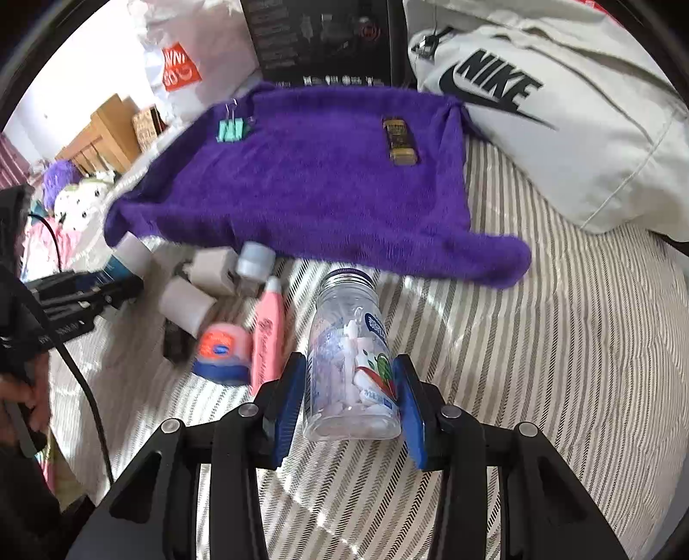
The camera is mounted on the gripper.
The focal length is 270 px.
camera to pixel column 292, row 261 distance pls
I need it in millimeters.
178 millimeters.
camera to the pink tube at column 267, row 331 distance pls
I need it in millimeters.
145 millimeters.
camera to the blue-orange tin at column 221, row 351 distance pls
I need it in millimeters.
135 millimeters.
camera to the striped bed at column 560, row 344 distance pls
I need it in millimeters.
131 millimeters.
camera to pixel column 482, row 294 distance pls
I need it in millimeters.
152 millimeters.
